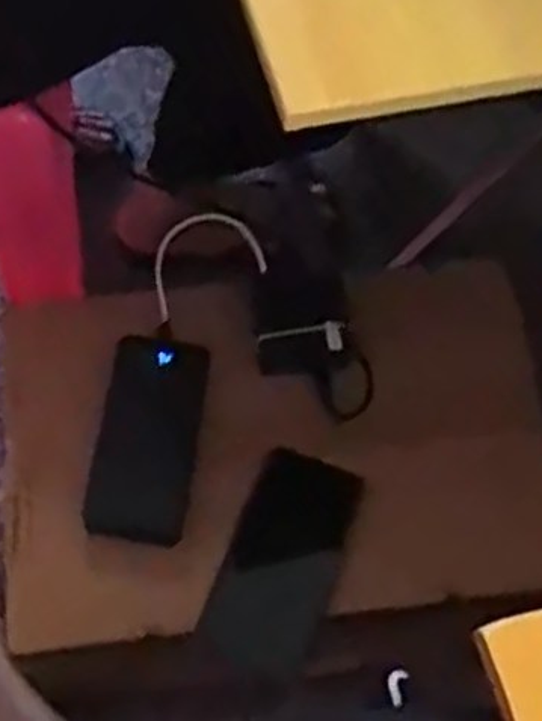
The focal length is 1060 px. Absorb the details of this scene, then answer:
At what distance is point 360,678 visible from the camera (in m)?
0.771

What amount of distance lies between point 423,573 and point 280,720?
0.148 meters

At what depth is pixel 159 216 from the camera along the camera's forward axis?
104.8 cm

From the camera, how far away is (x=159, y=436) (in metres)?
0.808

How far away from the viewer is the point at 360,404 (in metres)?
0.820

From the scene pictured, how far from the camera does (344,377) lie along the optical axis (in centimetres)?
82.8

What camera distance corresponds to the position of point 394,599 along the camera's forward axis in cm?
78.4

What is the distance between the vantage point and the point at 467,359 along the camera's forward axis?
832 millimetres

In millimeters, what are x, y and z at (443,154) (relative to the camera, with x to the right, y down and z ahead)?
(148, -178, 916)

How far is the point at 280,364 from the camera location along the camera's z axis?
0.843 metres

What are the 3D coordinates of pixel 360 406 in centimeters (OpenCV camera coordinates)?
(6.7, 3.5, 82.1)

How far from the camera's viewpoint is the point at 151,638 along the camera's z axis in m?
0.762

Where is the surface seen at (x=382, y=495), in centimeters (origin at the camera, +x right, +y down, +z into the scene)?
(8.3, 10.1, 81.2)
